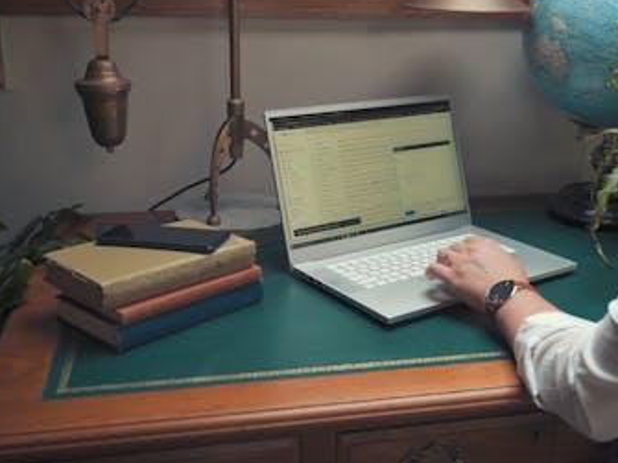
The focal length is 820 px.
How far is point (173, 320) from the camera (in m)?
0.949
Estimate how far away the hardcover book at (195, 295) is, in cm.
94.7
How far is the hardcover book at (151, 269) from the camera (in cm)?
94.3
